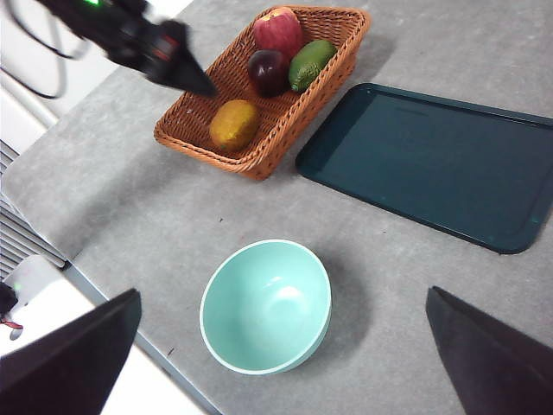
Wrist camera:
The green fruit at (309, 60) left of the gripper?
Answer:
No
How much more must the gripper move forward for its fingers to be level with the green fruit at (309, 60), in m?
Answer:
0.429 m
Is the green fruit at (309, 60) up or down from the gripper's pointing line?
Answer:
Up
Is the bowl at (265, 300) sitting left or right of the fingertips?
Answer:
Left
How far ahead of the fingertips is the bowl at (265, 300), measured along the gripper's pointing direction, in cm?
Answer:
22.4 cm
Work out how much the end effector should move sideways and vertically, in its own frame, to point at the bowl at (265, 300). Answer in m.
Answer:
Left by 0.018 m, down by 0.156 m
